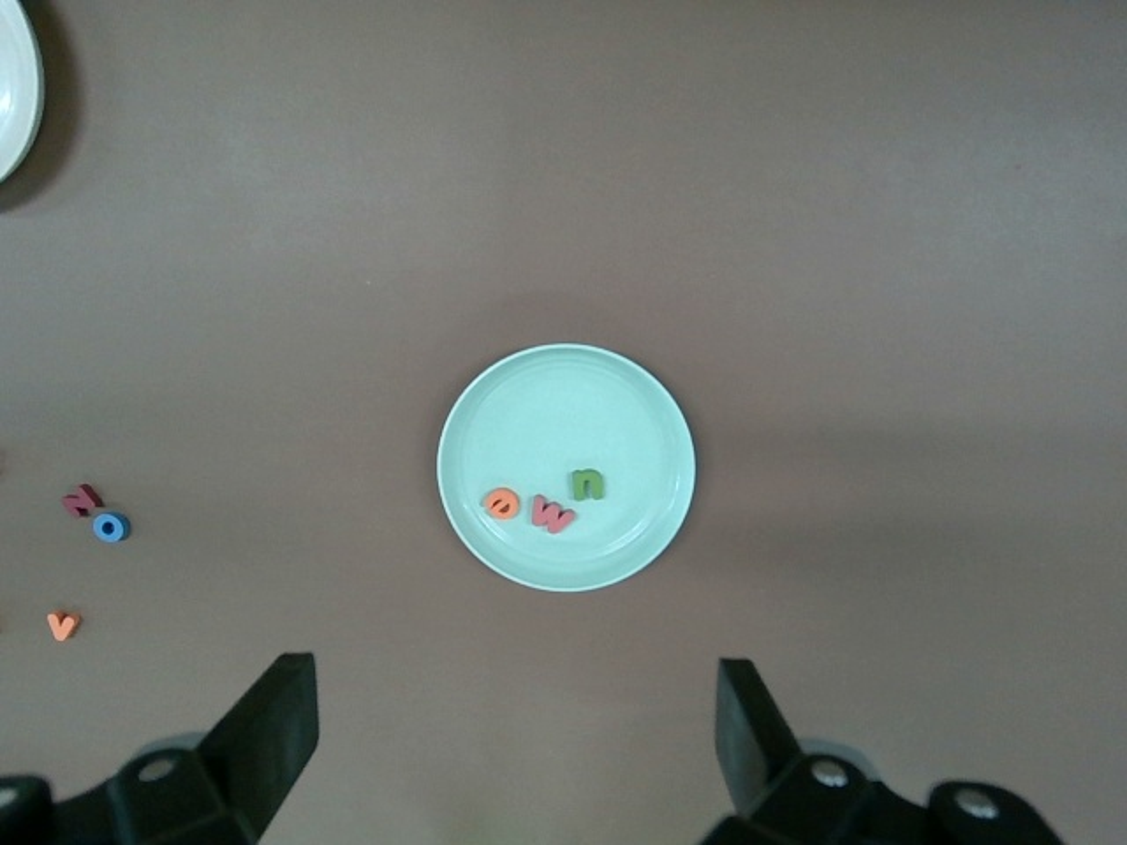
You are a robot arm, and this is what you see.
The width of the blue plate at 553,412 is 19.7cm.
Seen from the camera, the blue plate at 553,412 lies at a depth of 53.3cm.
